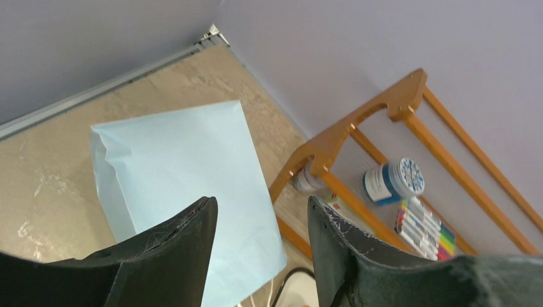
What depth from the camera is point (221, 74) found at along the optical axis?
588mm

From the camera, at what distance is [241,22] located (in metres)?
0.590

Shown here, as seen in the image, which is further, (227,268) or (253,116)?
(253,116)

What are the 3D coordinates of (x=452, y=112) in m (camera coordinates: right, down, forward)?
(0.293, -0.073, 0.452)

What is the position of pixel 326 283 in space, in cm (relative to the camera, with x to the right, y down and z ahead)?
(1.8, 4.4, 9.5)

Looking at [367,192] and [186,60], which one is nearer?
[367,192]

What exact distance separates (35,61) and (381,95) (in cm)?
47.7

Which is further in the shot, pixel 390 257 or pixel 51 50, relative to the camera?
pixel 51 50

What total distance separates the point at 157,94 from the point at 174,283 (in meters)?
0.469

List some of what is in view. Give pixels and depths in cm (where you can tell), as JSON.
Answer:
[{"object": "paper bag", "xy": [186, 166], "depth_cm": 36.9}, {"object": "shelf", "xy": [384, 105]}]

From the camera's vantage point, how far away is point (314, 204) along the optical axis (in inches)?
5.11

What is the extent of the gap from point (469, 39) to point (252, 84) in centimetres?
40.5

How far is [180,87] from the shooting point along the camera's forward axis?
20.55 inches

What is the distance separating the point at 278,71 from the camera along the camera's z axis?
611 mm

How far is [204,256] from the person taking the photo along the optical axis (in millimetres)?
121

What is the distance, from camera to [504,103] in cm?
40.4

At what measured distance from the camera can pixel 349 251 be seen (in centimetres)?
7.6

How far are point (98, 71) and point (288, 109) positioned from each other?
38.2cm
